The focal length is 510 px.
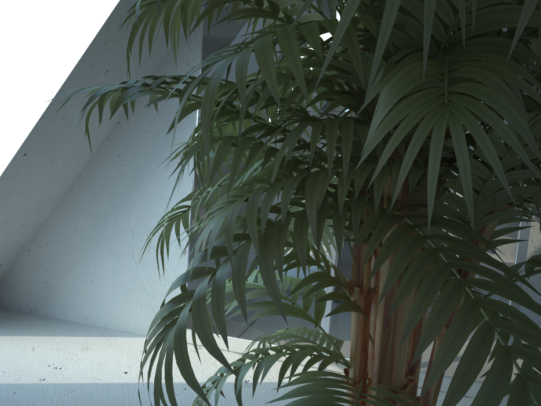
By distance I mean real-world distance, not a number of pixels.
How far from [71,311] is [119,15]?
1307 mm

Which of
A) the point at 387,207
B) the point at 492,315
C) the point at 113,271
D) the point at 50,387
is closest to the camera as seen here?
the point at 492,315

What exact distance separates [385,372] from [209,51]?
1608mm

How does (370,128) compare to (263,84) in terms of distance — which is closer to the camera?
(370,128)

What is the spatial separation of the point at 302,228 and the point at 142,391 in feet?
4.49

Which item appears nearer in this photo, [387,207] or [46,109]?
[387,207]

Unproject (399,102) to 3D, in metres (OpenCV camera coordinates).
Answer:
(0.15, -0.11, 0.59)

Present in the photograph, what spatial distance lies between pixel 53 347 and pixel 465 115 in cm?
196

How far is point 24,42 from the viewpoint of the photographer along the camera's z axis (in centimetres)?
171

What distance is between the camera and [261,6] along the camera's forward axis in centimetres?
71

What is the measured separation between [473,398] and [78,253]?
1677 millimetres

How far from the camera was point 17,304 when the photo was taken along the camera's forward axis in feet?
7.71

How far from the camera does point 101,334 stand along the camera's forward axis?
2143mm

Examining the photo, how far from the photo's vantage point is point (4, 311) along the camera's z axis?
7.63ft

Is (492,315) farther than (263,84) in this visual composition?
No

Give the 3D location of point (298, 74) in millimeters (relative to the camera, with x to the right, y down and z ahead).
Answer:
(23, -106, 422)

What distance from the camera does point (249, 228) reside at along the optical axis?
519 mm

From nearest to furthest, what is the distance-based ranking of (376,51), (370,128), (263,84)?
(376,51) < (370,128) < (263,84)

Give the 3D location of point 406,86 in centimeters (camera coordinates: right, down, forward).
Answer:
(12, -10, 45)

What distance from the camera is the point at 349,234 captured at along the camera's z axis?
70 centimetres

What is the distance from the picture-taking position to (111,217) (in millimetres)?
2180

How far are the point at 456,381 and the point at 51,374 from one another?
1674mm

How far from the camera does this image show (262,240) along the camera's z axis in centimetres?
54
